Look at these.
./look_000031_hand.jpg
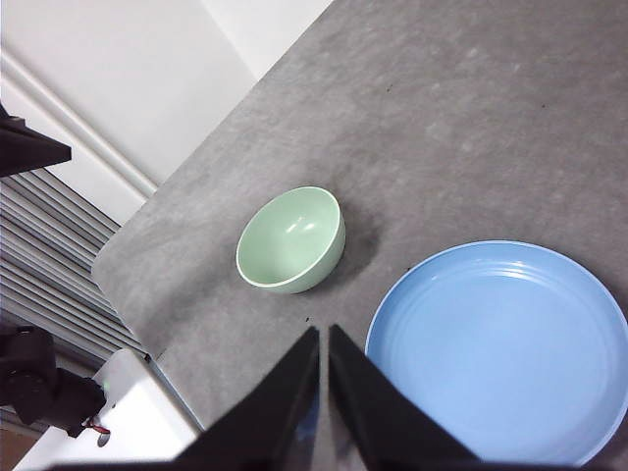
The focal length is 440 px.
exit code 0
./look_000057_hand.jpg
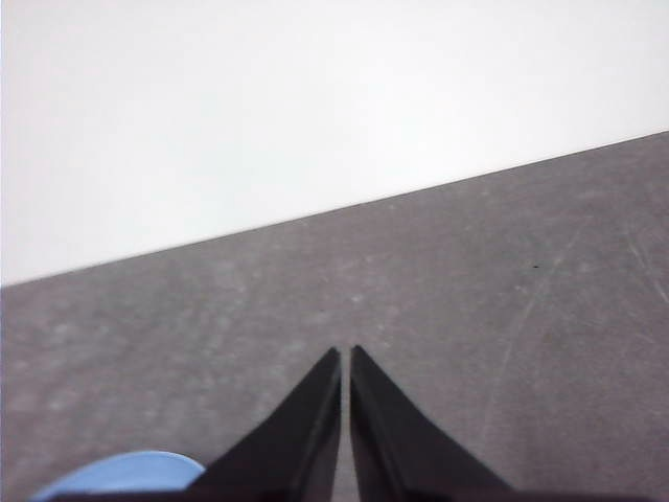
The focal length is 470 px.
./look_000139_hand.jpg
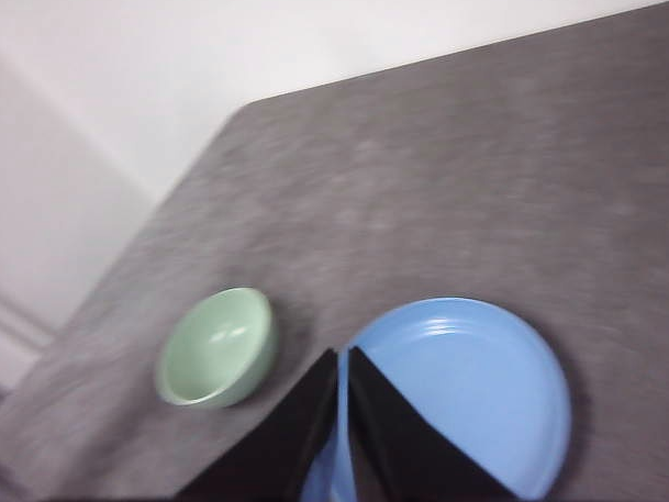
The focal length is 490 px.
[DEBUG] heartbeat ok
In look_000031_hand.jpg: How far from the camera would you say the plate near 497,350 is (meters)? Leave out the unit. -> 0.356
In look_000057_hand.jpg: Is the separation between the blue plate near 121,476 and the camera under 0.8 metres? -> Yep
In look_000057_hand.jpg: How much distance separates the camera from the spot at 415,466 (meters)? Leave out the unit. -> 0.071
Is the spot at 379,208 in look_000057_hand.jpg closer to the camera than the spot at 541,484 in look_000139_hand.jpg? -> Nope
